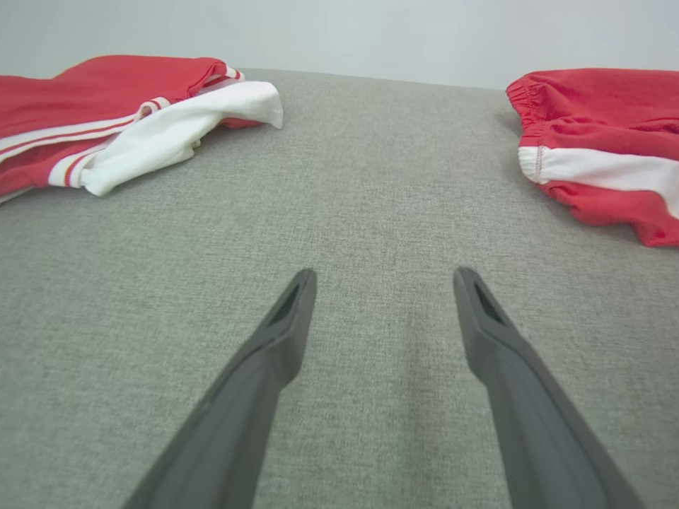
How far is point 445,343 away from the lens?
5.73 inches

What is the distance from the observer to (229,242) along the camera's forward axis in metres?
0.185

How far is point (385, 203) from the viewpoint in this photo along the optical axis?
0.199 metres

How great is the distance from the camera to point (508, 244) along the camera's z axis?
175mm

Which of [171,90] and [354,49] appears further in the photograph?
[354,49]

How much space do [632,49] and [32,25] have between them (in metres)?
0.948

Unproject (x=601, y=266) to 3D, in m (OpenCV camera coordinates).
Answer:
(0.135, 0.006, 0.164)

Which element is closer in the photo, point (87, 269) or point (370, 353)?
point (370, 353)

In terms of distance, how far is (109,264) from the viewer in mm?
181

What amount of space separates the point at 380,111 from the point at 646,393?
0.841 ft

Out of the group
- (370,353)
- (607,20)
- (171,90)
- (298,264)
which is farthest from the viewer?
(607,20)

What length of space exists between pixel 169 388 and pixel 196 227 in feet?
0.274

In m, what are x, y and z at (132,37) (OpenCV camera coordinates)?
(-0.328, -0.344, 0.562)

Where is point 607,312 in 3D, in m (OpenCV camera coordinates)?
(0.125, 0.027, 0.149)

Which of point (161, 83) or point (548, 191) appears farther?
point (161, 83)

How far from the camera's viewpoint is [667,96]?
20.5 cm

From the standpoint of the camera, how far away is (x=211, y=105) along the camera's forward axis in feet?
0.737

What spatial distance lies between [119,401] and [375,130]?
0.726 feet

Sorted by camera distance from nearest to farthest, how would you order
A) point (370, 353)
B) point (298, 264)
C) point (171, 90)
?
point (370, 353), point (298, 264), point (171, 90)

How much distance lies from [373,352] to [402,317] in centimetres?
2.0

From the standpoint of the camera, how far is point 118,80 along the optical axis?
0.790ft

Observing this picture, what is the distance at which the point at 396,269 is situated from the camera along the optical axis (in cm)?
16.9

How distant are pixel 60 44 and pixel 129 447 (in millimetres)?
725
